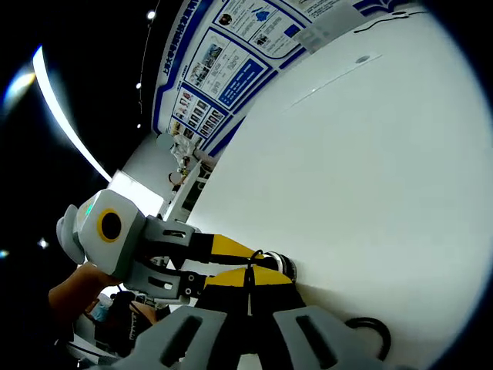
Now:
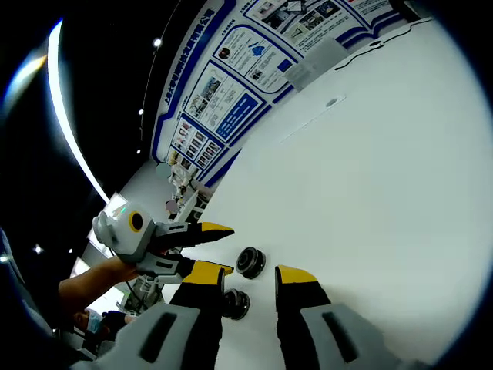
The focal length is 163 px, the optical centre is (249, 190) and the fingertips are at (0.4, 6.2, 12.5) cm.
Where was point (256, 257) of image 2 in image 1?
[285, 264]
